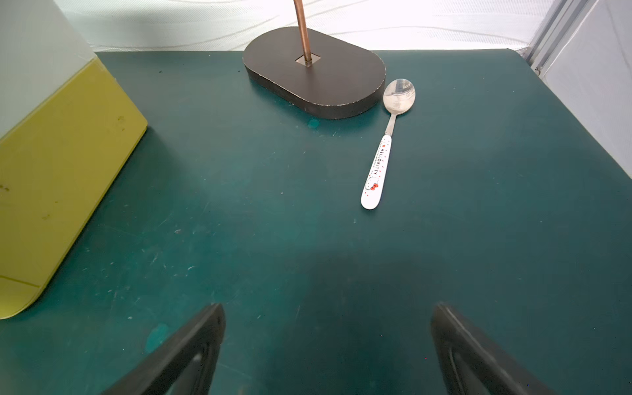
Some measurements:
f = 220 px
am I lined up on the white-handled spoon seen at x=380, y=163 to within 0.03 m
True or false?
False.
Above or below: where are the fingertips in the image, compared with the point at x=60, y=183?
Below.
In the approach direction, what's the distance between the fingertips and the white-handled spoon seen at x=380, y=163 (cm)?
14.3 cm.
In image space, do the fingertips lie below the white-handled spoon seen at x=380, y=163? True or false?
True.
